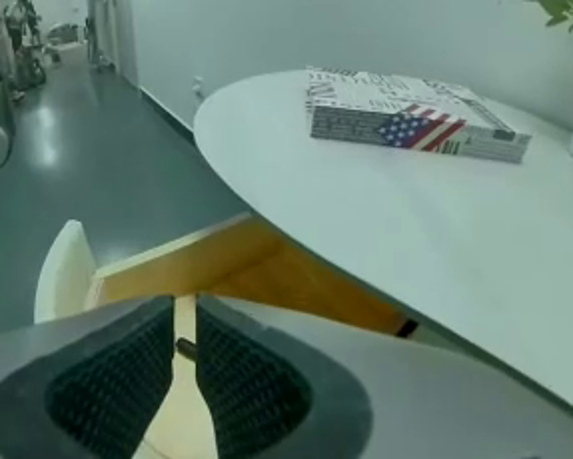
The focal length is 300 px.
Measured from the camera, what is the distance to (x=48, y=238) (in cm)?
100.9

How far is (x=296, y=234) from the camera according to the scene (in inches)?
8.04

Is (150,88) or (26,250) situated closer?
(26,250)

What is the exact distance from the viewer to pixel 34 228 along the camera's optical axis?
1.02 m

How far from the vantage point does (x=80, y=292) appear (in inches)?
9.75

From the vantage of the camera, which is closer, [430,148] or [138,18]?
[430,148]

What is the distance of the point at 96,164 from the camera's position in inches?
56.67

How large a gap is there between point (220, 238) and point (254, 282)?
10.2cm

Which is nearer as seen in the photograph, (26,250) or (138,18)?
(26,250)

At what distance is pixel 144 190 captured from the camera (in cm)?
136.5

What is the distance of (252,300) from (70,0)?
447.5cm

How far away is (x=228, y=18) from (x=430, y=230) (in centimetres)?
121.0

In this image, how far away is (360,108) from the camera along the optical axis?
294 millimetres

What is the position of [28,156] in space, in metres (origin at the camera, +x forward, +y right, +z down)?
(1.357, -1.556, -0.380)

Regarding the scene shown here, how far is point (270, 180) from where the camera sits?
245 millimetres

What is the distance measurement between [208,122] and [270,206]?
155mm

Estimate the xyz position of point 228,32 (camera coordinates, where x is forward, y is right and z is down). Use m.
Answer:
(1.068, -0.201, -0.814)

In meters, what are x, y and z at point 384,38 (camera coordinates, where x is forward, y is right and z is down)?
(0.653, 0.263, -0.436)

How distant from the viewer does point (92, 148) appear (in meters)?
1.55

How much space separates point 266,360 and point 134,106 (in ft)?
8.39

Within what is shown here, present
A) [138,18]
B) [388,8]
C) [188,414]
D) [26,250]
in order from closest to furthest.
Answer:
[188,414] → [388,8] → [26,250] → [138,18]

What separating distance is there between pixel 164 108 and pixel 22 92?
1717 mm

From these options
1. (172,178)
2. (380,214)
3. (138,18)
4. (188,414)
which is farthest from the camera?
(138,18)
